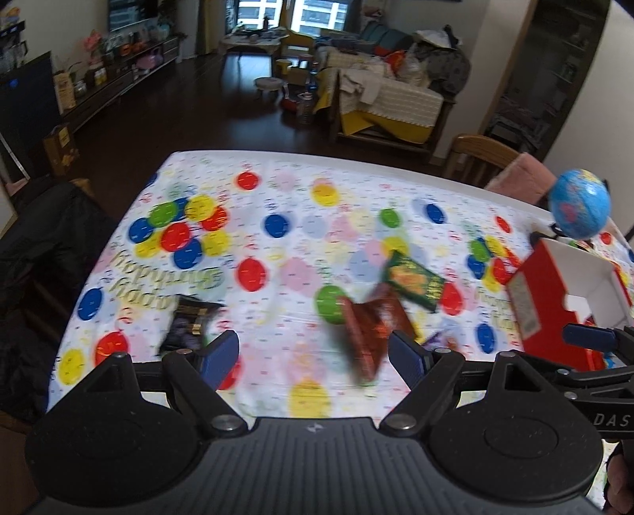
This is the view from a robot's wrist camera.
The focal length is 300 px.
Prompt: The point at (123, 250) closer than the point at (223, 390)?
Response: No.

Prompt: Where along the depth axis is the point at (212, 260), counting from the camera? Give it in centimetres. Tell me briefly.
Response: Depth: 35.2 cm.

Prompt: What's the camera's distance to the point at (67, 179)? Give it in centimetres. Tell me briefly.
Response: Depth: 142.0 cm.

